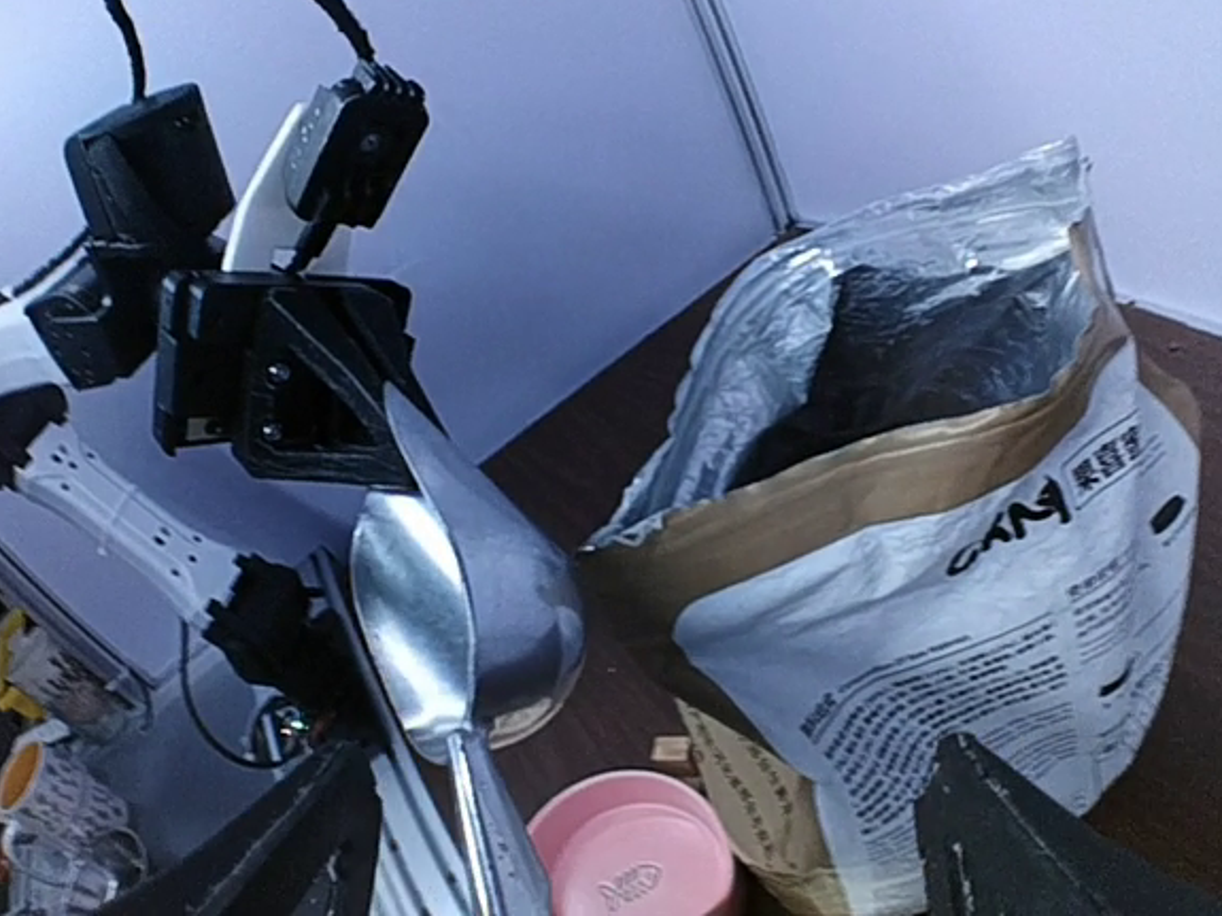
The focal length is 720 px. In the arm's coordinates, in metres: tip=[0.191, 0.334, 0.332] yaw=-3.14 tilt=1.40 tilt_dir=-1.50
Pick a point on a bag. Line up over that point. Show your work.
Bag: at (906, 528)
Spot straight below the gripper: below the picture
Offset right in the picture ≈ 0.051 m
Offset up in the picture ≈ 0.075 m
Picture right, in the arm's axes = (cos(yaw), sin(yaw)) = (cos(-3.14), sin(-3.14)) = (-1.000, -0.002)
Picture up, in the arm's axes = (-sin(yaw), cos(yaw)) = (0.002, -1.000)
Move = offset right × picture right + offset up × picture up = 0.051 × (-1.000, -0.002) + 0.075 × (0.002, -1.000) = (-0.051, -0.075) m
Goal = tip + move = (0.191, 0.334) + (-0.051, -0.075) = (0.140, 0.259) m
Distance to move = √((-0.051)² + (-0.075)²) = 0.091 m
Lined up before moving (within 0.02 m)? 0.091 ≥ 0.02, so no
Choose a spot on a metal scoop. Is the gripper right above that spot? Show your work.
Metal scoop: at (489, 638)
Spot straight below the gripper: below the picture
Offset right in the picture ≈ -0.027 m
Offset up in the picture ≈ 0.031 m
Picture right, in the arm's axes = (cos(yaw), sin(yaw)) = (cos(-3.14), sin(-3.14)) = (-1.000, -0.002)
Picture up, in the arm's axes = (-sin(yaw), cos(yaw)) = (0.002, -1.000)
Move = offset right × picture right + offset up × picture up = -0.027 × (-1.000, -0.002) + 0.031 × (0.002, -1.000) = (0.027, -0.031) m
Goal = tip + move = (0.191, 0.334) + (0.027, -0.031) = (0.218, 0.303) m
Distance to move = √(0.027² + (-0.031)²) = 0.041 m
Lined up (within 0.02 m)? 0.041 ≥ 0.02, so no
